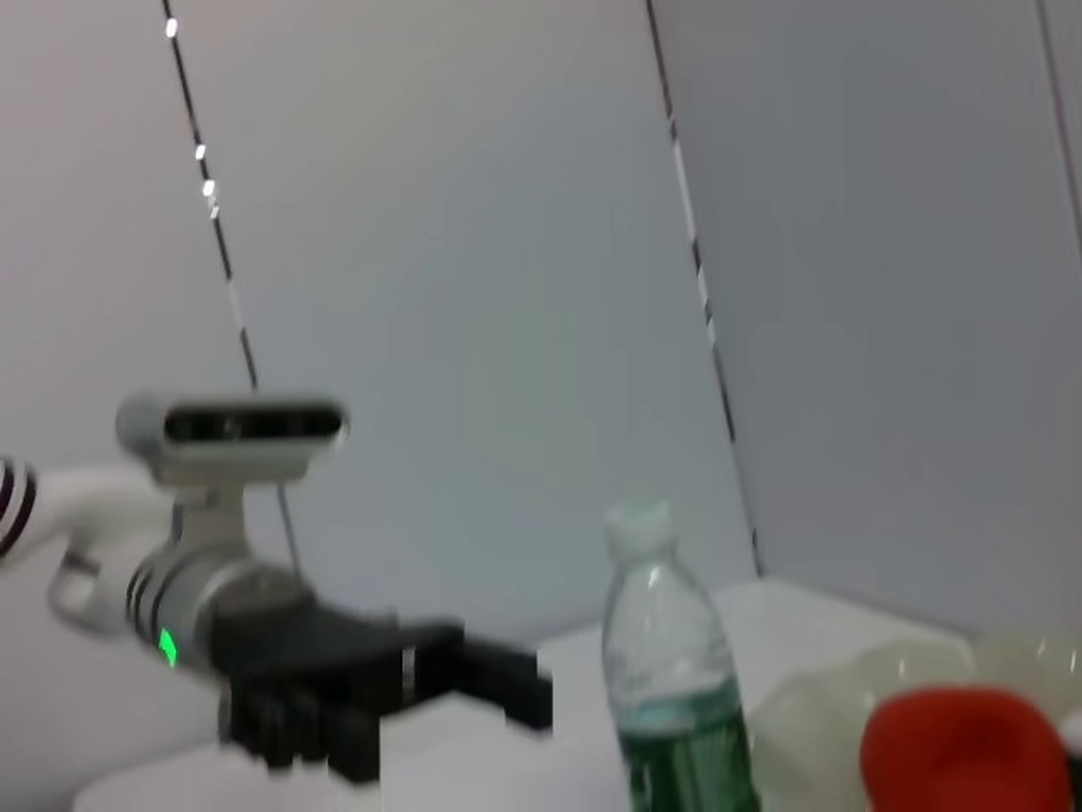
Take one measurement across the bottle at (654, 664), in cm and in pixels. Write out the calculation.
Actual size: about 5.6 cm
Edges: (606, 673), (729, 651)
Apparent size = sqrt((729 - 606)^2 + (673 - 651)^2) = 125 px
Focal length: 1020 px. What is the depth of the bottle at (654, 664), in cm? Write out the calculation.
Depth = focal length * actual size / apparent size = 1020 * 5.6 / 125 = 45.7 cm
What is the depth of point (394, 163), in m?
0.854
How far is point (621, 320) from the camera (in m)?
0.918
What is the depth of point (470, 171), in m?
0.873
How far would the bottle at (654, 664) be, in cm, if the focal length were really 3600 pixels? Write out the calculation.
Depth = focal length * actual size / apparent size = 3600 * 5.6 / 125 = 161.3 cm
